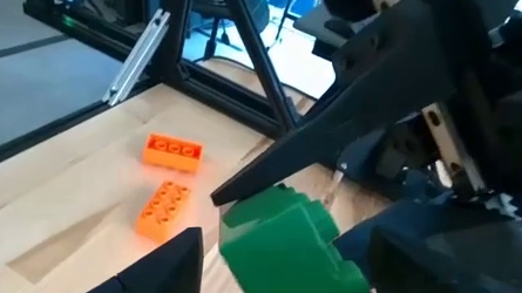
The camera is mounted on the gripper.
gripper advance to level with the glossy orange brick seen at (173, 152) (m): 0.32
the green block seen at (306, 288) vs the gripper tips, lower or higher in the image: lower
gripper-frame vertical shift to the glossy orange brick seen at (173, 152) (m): 0.07 down
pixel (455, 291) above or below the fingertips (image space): below
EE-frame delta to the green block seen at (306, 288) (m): 0.00 to the right, 0.01 down, 0.01 back
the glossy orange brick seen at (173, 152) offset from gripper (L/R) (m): 0.11 to the left
